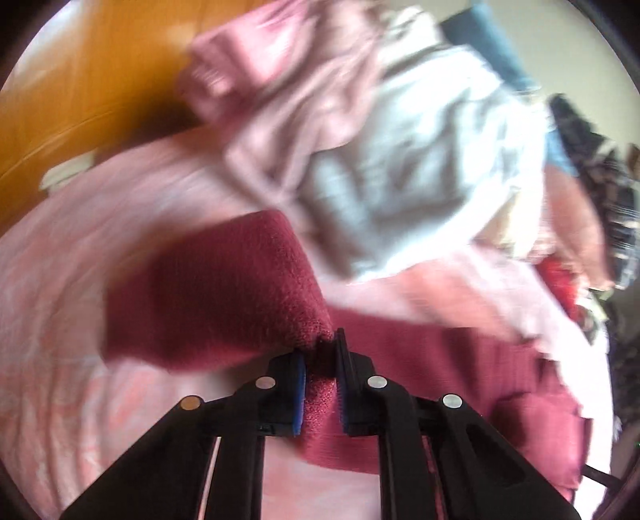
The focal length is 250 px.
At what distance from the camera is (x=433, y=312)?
0.904ft

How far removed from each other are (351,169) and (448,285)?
0.681 ft

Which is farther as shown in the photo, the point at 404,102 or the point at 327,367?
the point at 404,102

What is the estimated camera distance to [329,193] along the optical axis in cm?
27.5

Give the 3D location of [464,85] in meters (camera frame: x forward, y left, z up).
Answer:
(0.231, -0.209, 0.269)

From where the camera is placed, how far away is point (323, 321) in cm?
11.8

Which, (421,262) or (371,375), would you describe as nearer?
(371,375)

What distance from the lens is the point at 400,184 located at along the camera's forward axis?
0.254 meters

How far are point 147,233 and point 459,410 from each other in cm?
30.6

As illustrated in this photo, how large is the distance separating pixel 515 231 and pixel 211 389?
428 millimetres

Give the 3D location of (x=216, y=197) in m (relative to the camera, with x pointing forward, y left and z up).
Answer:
(0.297, 0.137, 0.100)

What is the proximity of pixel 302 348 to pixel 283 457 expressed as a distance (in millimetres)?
105

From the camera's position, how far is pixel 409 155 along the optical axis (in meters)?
0.246

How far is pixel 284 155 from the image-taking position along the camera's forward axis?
0.852 ft

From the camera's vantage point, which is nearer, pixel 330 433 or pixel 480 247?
pixel 330 433

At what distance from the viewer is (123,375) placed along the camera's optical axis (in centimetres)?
13.5

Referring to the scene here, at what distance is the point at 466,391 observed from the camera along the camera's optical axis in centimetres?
19.9
